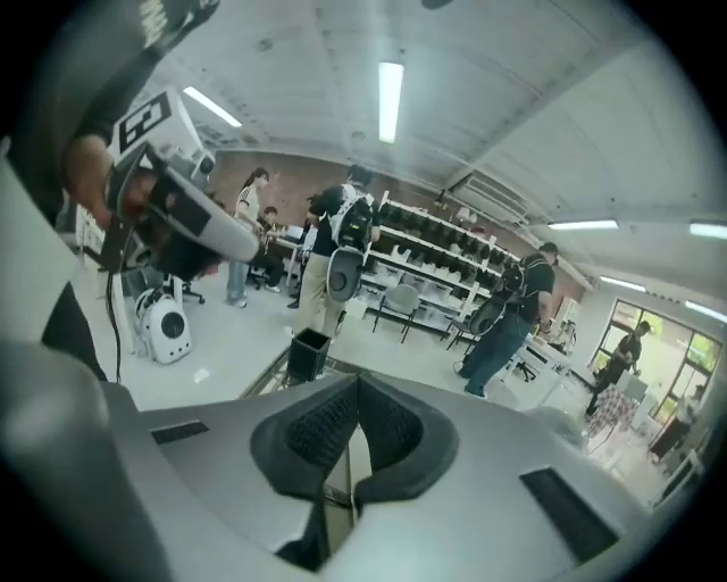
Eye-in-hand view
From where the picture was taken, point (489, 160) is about 1.8 metres away.
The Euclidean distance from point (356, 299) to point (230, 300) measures 1.8 metres.
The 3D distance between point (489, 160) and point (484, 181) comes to 0.3 metres.
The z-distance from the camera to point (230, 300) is 1.8 metres.
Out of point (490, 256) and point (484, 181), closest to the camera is point (484, 181).
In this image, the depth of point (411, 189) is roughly 3.0 metres.
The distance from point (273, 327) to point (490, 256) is 3.3 metres.
